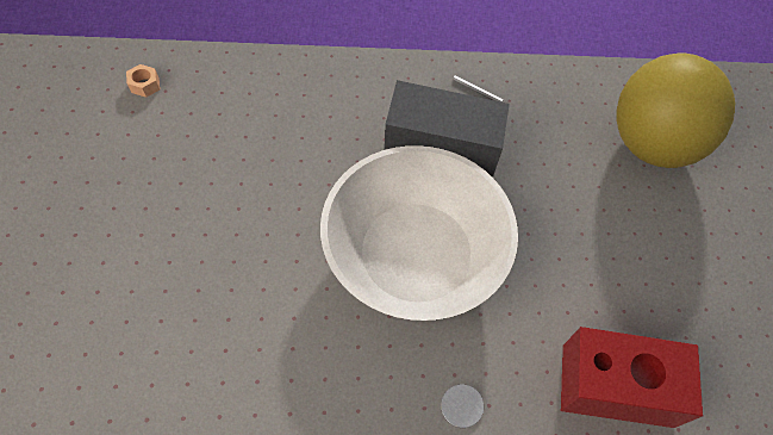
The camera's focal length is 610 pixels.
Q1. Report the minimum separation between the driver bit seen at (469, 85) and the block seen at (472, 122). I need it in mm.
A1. 31

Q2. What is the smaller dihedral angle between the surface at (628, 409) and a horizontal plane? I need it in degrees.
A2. 88

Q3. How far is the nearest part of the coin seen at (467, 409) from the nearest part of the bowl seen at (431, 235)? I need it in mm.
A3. 37

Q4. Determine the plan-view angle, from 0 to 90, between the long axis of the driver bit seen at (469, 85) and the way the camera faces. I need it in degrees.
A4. 62

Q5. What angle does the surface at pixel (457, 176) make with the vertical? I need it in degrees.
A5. 29

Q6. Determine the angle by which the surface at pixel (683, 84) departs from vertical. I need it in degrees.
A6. 68

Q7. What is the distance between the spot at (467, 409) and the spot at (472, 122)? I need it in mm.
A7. 155

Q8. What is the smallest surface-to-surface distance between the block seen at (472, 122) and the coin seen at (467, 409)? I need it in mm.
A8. 123

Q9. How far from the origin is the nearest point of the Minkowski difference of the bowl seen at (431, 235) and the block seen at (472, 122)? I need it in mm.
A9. 4

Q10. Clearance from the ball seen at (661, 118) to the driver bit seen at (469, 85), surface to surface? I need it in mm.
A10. 71

